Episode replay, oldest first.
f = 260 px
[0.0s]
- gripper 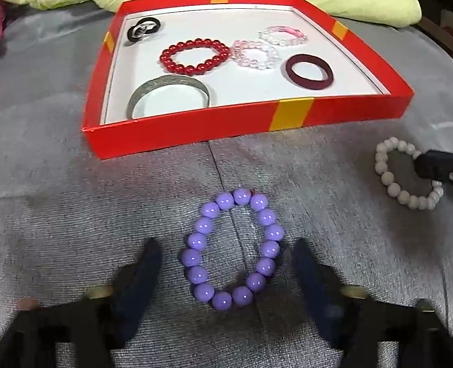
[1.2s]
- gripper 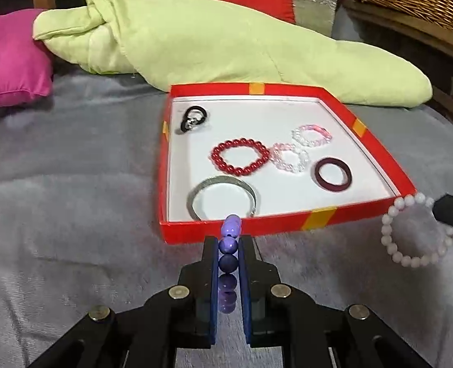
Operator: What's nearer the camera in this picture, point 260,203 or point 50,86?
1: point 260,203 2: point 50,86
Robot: 1
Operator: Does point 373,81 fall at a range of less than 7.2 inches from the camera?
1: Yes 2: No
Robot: 2
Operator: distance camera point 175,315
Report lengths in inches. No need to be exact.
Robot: 3 inches
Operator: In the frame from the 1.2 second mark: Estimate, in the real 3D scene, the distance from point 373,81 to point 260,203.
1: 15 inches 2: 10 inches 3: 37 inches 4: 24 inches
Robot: 1
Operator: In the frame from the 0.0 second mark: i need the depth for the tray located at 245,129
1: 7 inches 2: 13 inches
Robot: 1
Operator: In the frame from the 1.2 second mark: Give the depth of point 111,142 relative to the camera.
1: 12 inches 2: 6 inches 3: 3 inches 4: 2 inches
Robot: 1
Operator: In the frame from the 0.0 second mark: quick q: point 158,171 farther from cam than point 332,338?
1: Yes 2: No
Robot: 1
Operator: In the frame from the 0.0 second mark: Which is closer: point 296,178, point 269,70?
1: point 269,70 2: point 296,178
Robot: 2
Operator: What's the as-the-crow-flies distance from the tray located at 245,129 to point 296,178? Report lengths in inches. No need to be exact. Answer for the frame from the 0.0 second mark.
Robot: 2 inches
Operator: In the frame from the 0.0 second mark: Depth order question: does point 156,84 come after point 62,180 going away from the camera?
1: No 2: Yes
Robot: 2
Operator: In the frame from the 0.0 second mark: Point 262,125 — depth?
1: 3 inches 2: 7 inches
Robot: 2
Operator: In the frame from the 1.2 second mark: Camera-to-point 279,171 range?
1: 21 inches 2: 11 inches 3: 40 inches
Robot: 2
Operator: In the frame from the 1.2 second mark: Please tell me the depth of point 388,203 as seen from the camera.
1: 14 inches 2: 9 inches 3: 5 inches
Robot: 2
